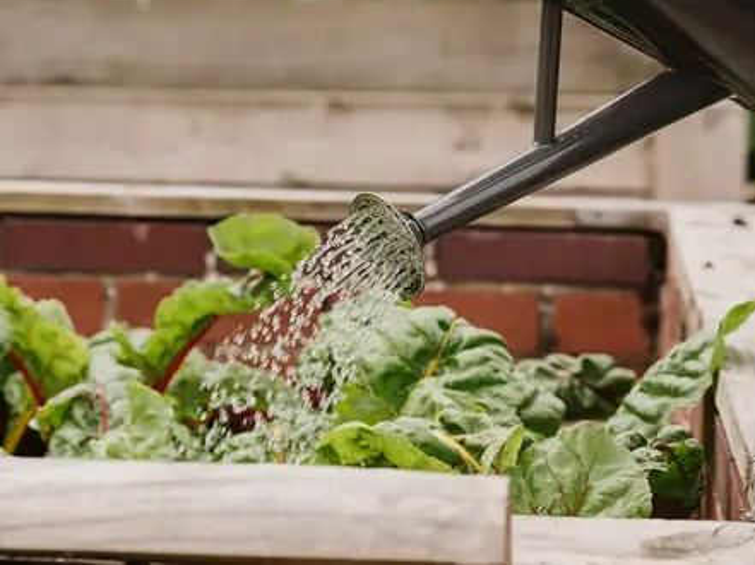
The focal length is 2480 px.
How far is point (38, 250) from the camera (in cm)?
241.6
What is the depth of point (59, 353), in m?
2.09
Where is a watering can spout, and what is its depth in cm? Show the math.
Location: (574, 149)
Endpoints: (416, 228), (711, 81)
Size in pixels = sqrt((711 - 416)^2 + (228 - 81)^2) = 330 px
Real size ≈ 23.3 cm
Depth = focal length * real size / size in pixels = 2480 * 23.3 / 330 = 175.1 cm
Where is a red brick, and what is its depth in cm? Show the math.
Location: (545, 257)
Endpoints: (437, 254), (651, 259)
Size in pixels = sqrt((651 - 437)^2 + (259 - 254)^2) = 214 px
Real size ≈ 20.3 cm
Depth = focal length * real size / size in pixels = 2480 * 20.3 / 214 = 235.3 cm
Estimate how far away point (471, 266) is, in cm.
235.7
